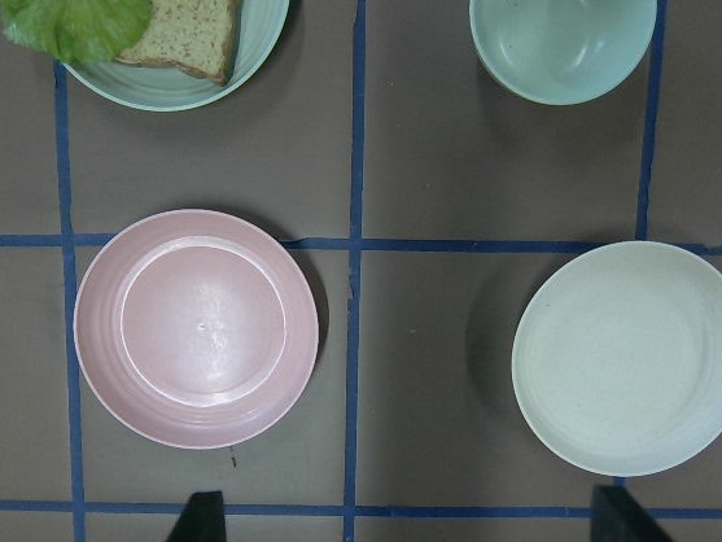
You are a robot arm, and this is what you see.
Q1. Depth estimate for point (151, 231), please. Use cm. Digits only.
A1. 49.1

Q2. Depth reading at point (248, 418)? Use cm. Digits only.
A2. 51.3

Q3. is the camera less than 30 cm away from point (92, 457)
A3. no

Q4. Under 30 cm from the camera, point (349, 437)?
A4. no

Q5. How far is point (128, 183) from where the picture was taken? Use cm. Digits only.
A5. 50.3

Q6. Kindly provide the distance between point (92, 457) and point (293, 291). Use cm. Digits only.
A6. 23.5

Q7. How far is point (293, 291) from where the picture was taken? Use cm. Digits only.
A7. 50.4

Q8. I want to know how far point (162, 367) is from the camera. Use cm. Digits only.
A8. 51.5

